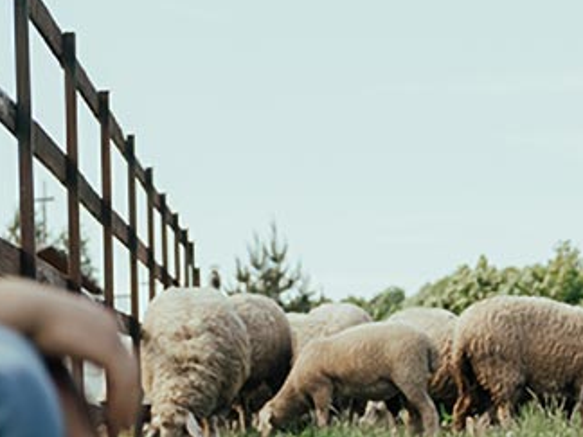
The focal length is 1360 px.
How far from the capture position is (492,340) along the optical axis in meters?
11.4

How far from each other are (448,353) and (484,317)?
1.02 m

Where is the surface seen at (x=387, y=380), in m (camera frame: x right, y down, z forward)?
(0.79, 1.33, 11.10)

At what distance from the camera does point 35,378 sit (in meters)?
1.64

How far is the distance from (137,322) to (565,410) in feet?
13.7

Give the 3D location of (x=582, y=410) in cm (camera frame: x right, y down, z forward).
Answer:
(247, 164, 1153)

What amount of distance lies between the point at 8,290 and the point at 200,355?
7789mm

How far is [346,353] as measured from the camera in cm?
1108

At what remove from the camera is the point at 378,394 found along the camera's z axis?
11.3 m

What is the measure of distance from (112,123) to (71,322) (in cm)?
832

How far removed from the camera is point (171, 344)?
9.60 metres

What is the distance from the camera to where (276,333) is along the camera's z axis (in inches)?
477

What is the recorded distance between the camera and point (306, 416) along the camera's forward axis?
11.6m

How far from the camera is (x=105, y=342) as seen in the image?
5.85 ft

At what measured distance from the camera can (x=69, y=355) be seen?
6.00 ft

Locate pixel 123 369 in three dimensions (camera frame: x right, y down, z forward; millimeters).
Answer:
(-245, 220, 1972)
